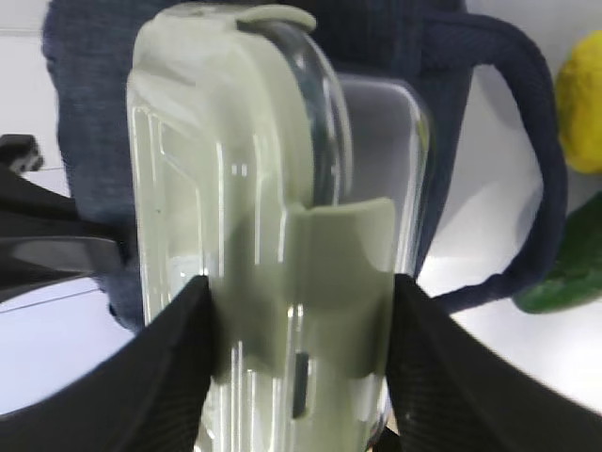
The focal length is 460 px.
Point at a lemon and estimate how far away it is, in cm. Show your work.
Location: (579, 77)
Endpoints: (578, 42), (578, 171)
Apparent span = 171 − 42 = 129 px
Actual span ≈ 5.9 cm
Depth = focal length × actual span ÷ apparent span = 460 × 5.9 ÷ 129 = 21.0 cm
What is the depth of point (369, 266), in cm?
9.7
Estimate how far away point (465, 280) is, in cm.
32.8
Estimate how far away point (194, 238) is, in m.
0.13
